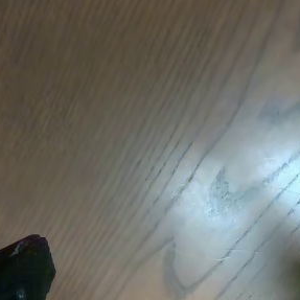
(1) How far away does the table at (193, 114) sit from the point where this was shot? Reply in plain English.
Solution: The table at (193, 114) has a depth from the camera of 235 millimetres.
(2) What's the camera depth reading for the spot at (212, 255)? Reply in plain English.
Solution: In this image, the depth of the spot at (212, 255) is roughly 277 millimetres.
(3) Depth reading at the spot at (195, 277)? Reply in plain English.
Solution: Seen from the camera, the spot at (195, 277) lies at a depth of 285 millimetres.
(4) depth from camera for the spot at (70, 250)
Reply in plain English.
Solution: The camera sees the spot at (70, 250) at a depth of 270 millimetres.
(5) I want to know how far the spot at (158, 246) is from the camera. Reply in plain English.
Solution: Along the camera's viewing axis, the spot at (158, 246) is 272 millimetres out.
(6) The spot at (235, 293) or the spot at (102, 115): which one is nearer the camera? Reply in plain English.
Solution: Of the spot at (235, 293) and the spot at (102, 115), the lower depth value goes to the spot at (102, 115).
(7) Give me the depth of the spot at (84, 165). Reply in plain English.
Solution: The estimated depth of the spot at (84, 165) from the camera is 246 millimetres.
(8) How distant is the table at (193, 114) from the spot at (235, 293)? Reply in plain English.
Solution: Measured in 3D, the distance from the spot at (235, 293) to the table at (193, 114) is 168 millimetres.
